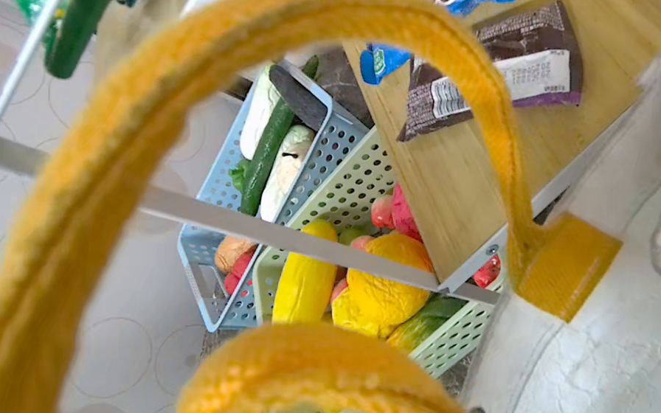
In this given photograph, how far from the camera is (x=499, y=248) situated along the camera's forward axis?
0.833 ft

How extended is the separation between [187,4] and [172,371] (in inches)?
32.07

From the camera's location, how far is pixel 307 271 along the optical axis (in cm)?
53.2

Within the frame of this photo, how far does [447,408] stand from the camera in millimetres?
82

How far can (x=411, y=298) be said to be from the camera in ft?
1.363

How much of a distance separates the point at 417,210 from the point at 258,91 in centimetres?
45.0

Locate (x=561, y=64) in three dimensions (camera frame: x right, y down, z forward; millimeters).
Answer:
(115, -66, 224)

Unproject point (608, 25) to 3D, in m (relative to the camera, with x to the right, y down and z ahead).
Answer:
(0.139, -0.086, 0.221)

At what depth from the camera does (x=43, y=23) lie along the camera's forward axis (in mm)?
141

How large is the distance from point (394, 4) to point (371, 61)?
26.7 cm

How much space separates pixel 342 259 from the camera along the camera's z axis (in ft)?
0.779

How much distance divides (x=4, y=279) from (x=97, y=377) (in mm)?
826

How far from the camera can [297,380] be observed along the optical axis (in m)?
0.080

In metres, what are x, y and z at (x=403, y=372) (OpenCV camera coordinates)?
(0.013, 0.026, 0.083)

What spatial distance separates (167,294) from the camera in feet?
2.904

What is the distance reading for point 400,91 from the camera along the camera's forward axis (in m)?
0.342
